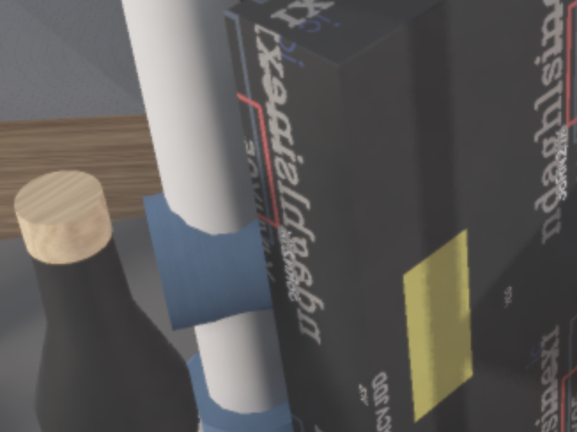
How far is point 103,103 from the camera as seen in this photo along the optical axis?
7.495 ft

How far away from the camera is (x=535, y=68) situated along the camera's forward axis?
1.760ft

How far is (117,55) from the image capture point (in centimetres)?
238.8

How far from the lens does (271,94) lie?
0.497 meters

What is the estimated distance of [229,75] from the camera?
600 mm

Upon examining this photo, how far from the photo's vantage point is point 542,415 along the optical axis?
65.5 centimetres

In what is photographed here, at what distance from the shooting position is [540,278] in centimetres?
60.3
